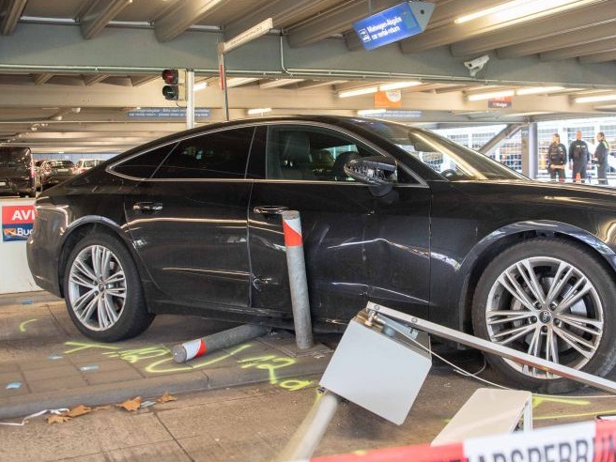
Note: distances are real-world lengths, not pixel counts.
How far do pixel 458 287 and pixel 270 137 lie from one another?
172 centimetres

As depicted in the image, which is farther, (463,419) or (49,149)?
(49,149)

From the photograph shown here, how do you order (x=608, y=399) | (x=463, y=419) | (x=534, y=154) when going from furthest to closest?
1. (x=534, y=154)
2. (x=608, y=399)
3. (x=463, y=419)

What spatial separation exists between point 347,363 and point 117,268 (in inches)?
104

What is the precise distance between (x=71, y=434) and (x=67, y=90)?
14901 millimetres

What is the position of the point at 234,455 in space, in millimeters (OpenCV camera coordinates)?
(-305, 953, 3399)

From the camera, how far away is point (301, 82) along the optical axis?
59.3 feet

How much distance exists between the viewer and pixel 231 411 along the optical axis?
400 cm

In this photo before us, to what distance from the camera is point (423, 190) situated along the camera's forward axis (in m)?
4.39

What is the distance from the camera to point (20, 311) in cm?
717

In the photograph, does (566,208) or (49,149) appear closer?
(566,208)

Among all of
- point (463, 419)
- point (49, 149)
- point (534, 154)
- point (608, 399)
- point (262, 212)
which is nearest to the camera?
point (463, 419)

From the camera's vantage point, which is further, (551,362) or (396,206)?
(396,206)

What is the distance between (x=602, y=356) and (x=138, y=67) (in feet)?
27.4

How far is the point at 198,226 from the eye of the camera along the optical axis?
5108 mm

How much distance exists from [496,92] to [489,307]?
1725cm

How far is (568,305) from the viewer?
3.98m

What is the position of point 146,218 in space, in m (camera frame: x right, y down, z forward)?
(-1.09, -0.09, 5.37)

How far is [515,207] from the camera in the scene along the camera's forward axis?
4113mm

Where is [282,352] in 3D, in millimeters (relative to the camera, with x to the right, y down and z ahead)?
(-153, 761, 4947)

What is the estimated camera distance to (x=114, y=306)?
5.61 m

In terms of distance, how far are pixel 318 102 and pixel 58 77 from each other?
6.38 metres

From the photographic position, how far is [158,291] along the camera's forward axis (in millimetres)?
5321
